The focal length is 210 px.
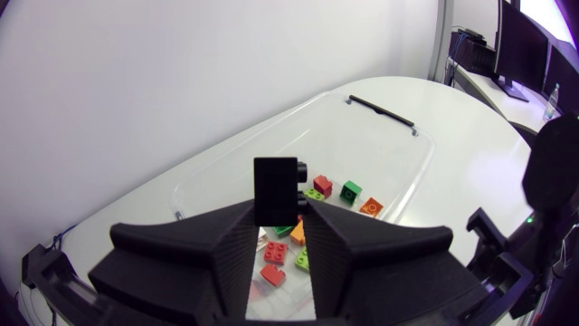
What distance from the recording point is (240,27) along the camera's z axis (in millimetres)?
408

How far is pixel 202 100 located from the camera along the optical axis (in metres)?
0.457

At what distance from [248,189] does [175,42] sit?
335 millimetres

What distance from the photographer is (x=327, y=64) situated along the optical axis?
2.031ft

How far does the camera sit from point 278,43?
485mm

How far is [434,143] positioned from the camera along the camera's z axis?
0.657 feet

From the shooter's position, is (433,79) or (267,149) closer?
(267,149)

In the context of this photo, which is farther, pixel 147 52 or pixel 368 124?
pixel 147 52

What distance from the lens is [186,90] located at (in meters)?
0.420

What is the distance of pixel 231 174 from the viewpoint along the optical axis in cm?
24.7

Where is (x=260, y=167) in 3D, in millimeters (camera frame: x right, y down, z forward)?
(-10, 10, 96)

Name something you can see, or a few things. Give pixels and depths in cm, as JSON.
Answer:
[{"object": "black brick", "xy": [277, 187], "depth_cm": 9.7}]

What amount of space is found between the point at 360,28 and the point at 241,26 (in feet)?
1.486

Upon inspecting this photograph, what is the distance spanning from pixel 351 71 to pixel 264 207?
2.419 feet

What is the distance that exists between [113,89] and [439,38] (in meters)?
1.097

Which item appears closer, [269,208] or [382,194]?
[269,208]

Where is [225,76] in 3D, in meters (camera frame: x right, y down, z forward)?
(-0.133, -0.171, 0.460)

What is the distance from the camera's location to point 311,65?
0.588 m
